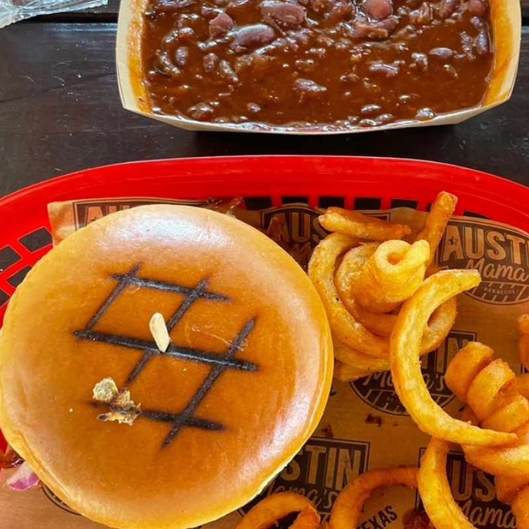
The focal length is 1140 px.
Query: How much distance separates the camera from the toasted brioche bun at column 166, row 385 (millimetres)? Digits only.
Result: 358
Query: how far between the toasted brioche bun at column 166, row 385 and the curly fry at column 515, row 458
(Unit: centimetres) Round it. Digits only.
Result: 11
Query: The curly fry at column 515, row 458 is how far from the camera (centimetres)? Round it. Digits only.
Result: 36
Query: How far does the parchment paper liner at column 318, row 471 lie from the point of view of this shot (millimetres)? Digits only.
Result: 404
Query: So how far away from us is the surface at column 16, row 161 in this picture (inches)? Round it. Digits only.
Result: 17
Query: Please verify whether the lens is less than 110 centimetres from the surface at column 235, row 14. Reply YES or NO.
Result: YES
